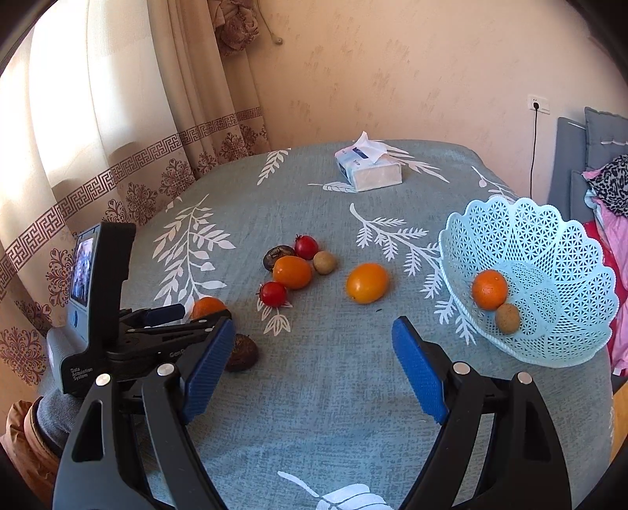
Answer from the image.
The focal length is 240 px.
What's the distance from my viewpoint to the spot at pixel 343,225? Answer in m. 0.34
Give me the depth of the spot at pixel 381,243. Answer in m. 0.30
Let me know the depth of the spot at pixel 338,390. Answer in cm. 17
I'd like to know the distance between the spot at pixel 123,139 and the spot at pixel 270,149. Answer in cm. 80
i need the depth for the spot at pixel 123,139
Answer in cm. 46
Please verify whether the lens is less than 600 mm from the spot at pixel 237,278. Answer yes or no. Yes.
